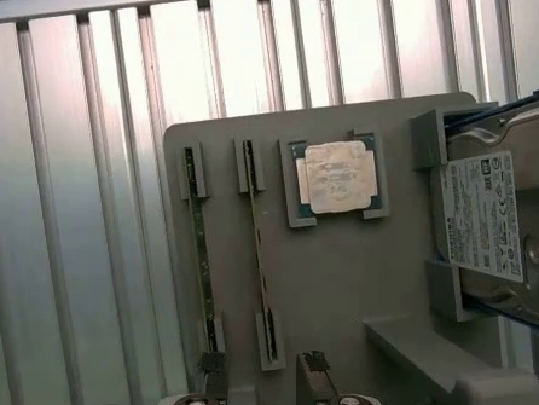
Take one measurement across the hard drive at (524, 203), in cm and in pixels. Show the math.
Physical size ~ 10.1 cm
Edge pixels: (517, 105), (533, 324)
Size in pixels = sqrt((533 - 517)**2 + (324 - 105)**2) = 220 px
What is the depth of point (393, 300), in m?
0.314
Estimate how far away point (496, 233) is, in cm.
23.5
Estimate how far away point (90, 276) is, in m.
0.317
